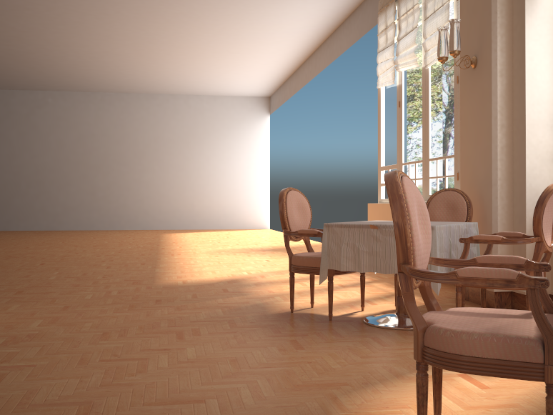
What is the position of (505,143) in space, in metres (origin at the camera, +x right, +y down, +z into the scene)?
(1.75, -0.49, 4.85)

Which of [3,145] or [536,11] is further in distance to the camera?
[3,145]

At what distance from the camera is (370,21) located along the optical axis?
31.6ft

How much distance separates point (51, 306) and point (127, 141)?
551 inches

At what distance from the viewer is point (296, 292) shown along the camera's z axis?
575 centimetres

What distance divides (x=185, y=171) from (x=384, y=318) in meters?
15.0

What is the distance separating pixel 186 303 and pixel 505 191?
2.64m

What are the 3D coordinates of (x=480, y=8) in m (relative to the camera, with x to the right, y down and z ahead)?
(1.62, -1.58, 5.03)

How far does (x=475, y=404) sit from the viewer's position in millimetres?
2581

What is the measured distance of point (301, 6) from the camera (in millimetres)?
10265

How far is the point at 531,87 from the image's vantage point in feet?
15.4

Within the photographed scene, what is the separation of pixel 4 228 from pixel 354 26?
1216 cm

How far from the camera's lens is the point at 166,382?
288 cm

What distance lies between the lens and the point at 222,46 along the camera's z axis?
12908mm

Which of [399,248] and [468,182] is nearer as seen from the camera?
[399,248]

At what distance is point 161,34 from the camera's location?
1196 cm

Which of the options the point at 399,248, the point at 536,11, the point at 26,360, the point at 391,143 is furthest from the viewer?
the point at 391,143

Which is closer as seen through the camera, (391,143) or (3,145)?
(391,143)

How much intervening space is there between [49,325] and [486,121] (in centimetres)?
354

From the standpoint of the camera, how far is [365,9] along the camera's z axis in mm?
9885

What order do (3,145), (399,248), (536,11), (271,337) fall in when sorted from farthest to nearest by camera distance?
(3,145) → (536,11) → (271,337) → (399,248)

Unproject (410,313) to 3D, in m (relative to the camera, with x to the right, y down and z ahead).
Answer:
(0.43, 0.34, 2.05)

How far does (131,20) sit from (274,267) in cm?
566
